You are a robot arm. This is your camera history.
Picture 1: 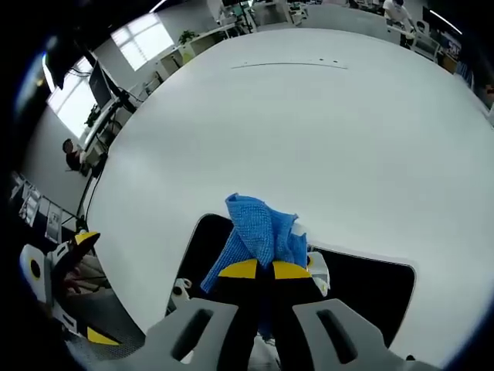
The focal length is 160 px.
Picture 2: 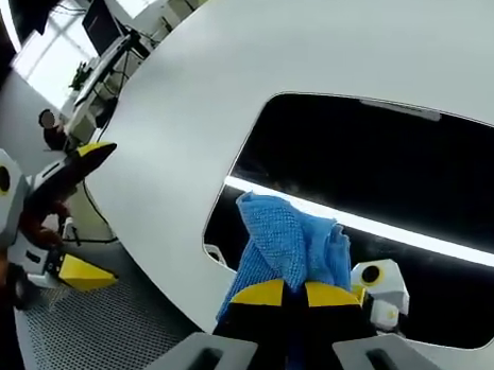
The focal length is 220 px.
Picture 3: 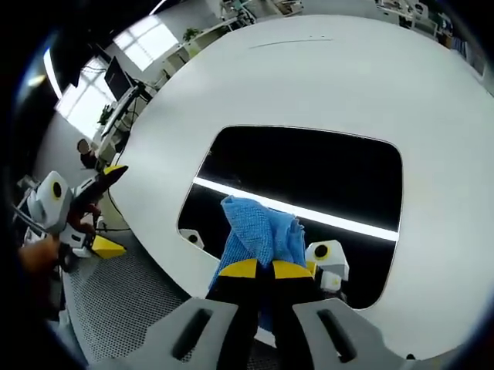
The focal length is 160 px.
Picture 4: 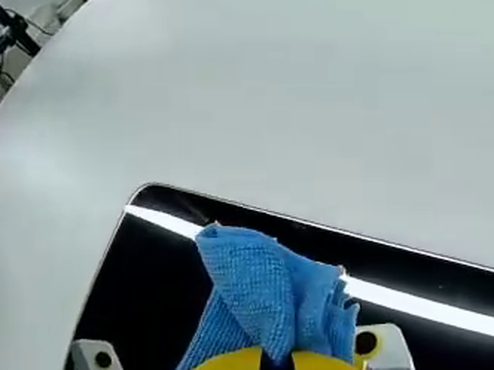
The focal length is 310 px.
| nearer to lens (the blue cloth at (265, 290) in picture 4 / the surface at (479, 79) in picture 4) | blue cloth at (265, 290) in picture 4 |
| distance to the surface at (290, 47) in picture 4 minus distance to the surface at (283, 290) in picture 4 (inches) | 5 |
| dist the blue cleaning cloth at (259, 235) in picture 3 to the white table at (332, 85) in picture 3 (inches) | 9 |
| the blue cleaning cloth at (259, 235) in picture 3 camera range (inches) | 4 |
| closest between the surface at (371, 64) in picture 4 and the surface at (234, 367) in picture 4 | surface at (234, 367) in picture 4 |
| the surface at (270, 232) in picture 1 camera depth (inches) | 4 |
